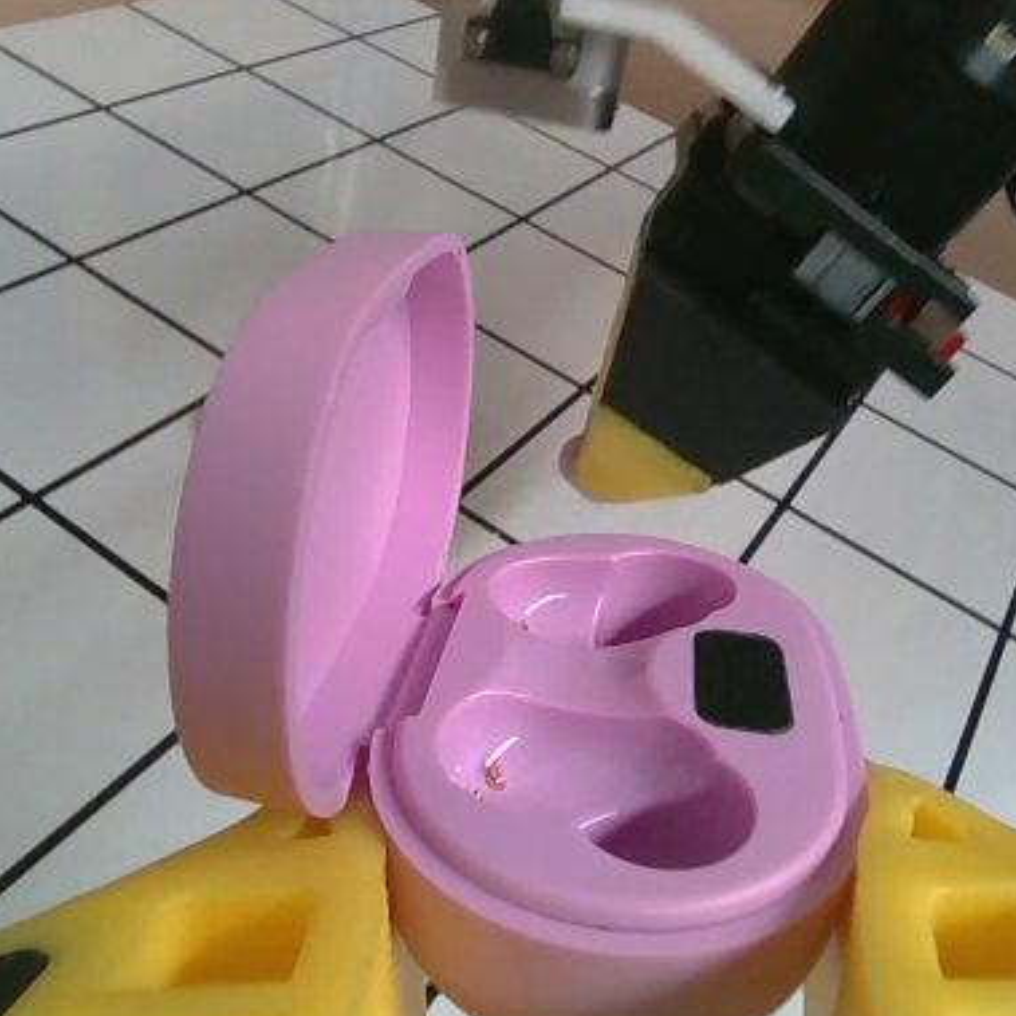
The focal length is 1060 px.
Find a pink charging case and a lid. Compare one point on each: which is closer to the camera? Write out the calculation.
Pink charging case: at (601, 735), depth ~ 8.8 cm
Lid: at (320, 427), depth ~ 6.3 cm
Depths: 6.3 < 8.8
Answer: lid
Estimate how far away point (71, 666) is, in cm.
30.7
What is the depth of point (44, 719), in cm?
29.2
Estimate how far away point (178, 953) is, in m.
0.068
